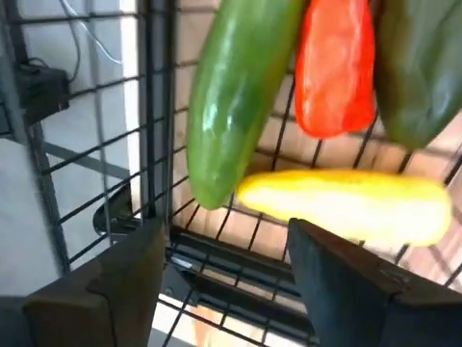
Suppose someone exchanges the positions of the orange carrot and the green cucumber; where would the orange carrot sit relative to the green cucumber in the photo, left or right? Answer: left
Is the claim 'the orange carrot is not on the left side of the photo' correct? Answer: yes
